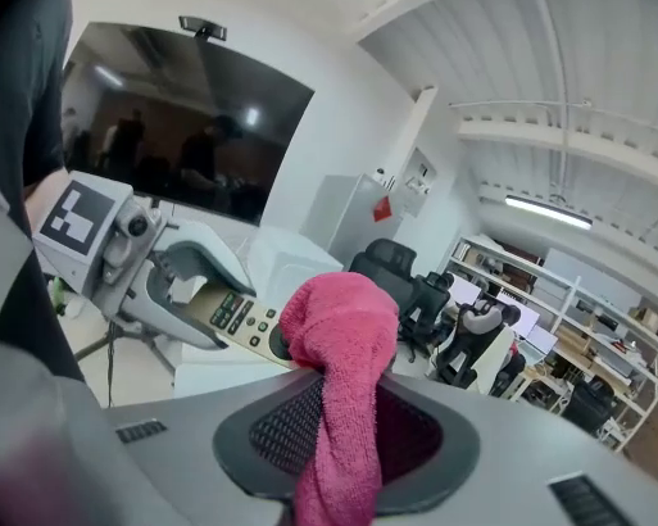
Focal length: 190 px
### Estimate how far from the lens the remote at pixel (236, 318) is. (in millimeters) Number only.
164

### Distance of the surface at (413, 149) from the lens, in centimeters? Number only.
160.3

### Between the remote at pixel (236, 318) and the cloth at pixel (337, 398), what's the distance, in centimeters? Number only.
12.3

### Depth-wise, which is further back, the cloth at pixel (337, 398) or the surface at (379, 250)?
surface at (379, 250)

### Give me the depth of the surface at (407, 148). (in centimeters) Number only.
161.2

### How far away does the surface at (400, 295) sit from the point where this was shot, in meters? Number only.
1.036

